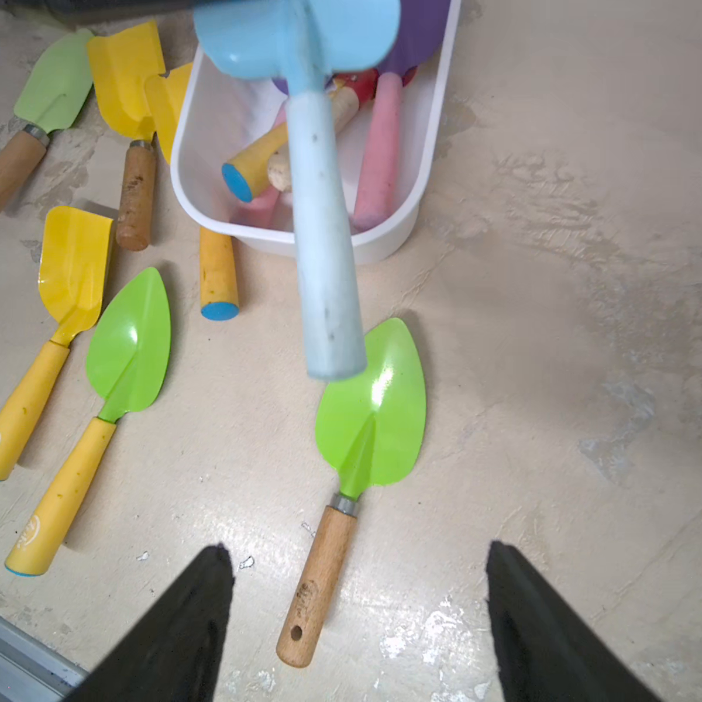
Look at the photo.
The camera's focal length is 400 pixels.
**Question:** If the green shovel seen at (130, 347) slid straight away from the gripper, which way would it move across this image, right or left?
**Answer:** left

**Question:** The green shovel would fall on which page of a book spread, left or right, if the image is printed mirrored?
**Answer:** right

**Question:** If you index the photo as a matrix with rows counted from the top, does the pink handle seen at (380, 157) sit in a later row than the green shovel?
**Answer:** no

